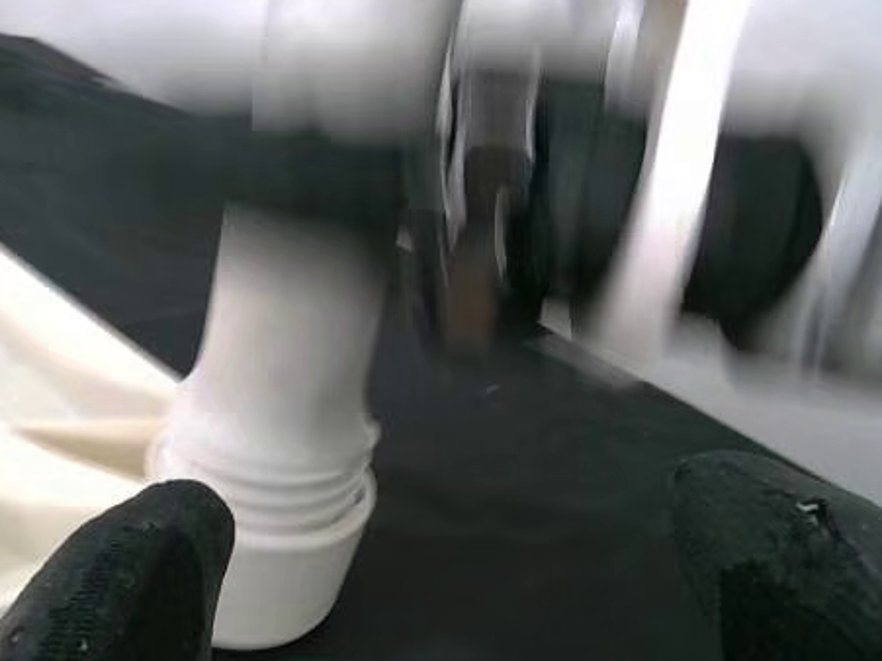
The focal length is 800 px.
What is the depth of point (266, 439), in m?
0.169
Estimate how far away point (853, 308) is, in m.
0.132
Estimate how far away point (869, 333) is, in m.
0.132
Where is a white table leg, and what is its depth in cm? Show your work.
Position in the image: (272, 427)
Edges: (174, 404), (366, 465)
Span in the image = sqrt((366 - 174)**2 + (465 - 404)**2) = 201 px
Actual span ~ 4.6 cm
Distance from the camera = focal length * actual span / span in the image = 800 * 4.6 / 201 = 18.3 cm
